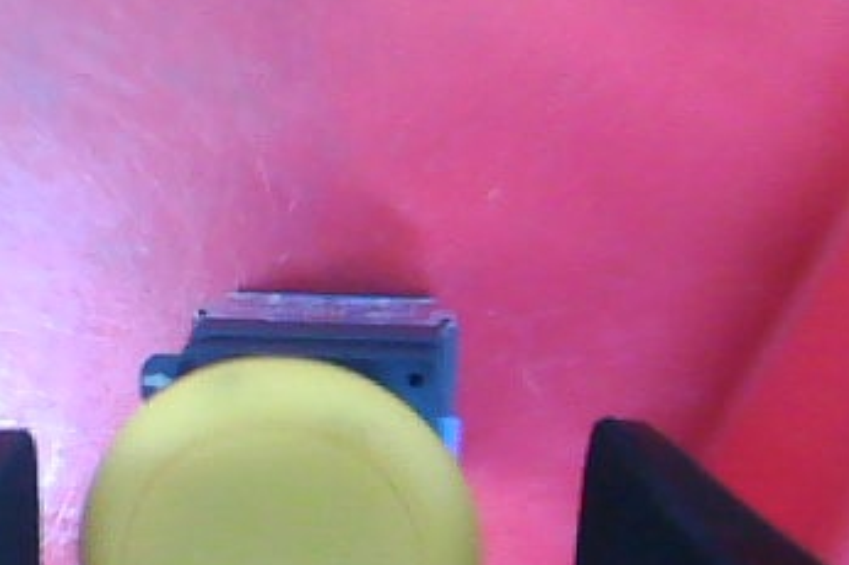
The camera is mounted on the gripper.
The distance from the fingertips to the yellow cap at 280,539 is 8 millimeters.
